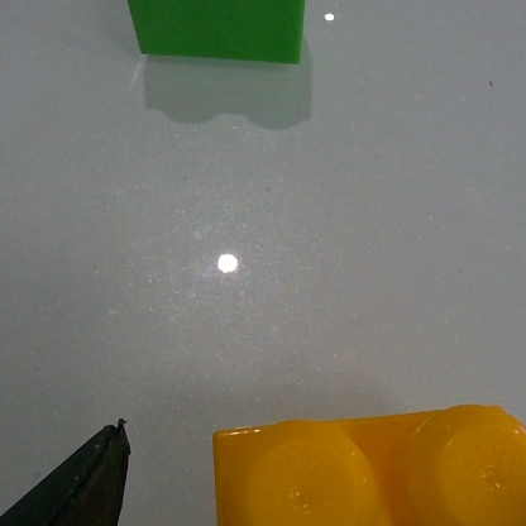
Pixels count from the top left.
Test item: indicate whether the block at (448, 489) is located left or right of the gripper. The lateral correction needed for the block at (448, 489) is to the right.
